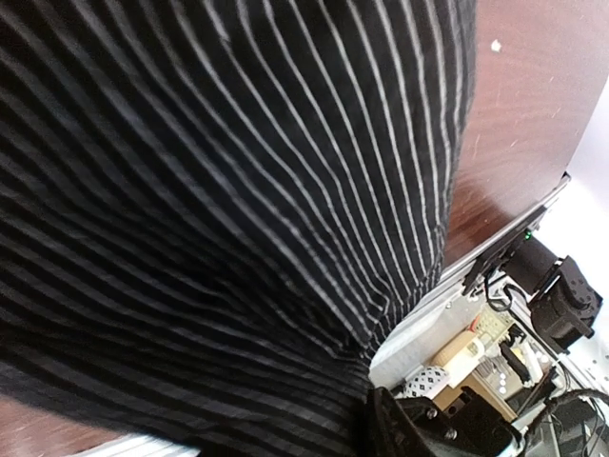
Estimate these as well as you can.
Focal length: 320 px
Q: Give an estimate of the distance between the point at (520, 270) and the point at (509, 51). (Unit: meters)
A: I get 0.299m.
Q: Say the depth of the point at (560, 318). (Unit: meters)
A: Maybe 0.281m.
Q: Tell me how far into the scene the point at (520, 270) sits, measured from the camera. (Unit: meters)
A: That's 0.333m.
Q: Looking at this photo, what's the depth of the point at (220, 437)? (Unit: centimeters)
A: 6.5cm, roughly.
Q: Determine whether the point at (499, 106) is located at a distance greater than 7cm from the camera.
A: yes
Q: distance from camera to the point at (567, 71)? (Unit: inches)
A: Roughly 6.7in from the viewpoint.
